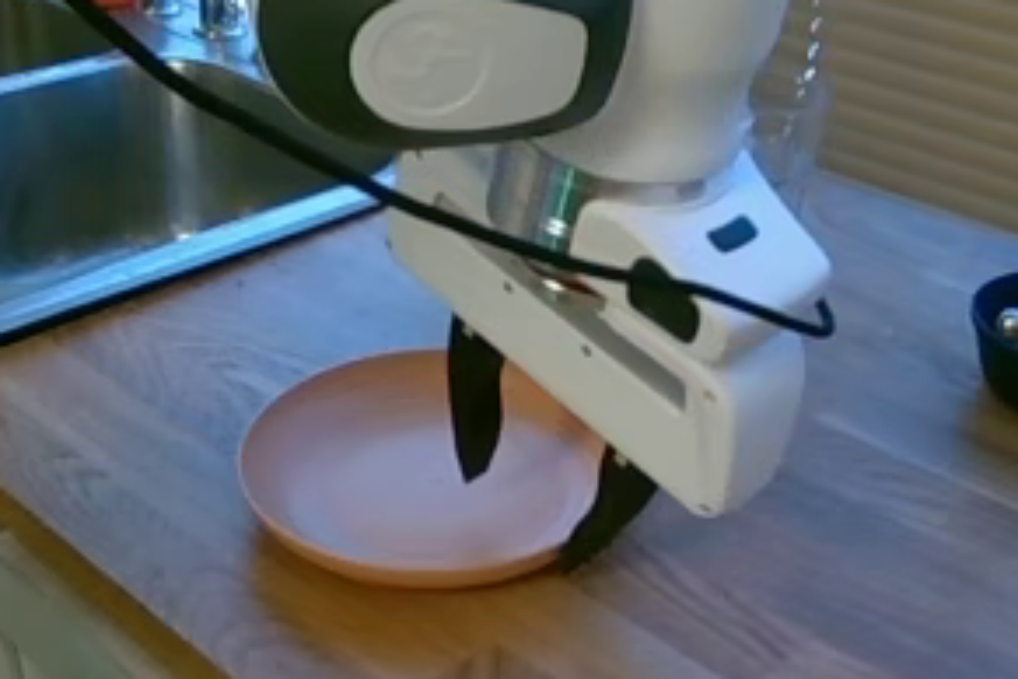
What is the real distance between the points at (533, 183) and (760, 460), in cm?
12.9
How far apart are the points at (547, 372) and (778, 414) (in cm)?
10.2
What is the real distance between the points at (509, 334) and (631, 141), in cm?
13.1
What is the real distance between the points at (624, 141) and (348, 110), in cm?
9.7
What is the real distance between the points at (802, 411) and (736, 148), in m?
0.100
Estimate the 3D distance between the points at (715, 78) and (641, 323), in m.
0.090
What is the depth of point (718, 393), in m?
0.473
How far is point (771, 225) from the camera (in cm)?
48.1
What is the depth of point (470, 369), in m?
0.602
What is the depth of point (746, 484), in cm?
50.1
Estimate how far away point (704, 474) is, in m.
0.504
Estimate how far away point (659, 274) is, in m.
0.459
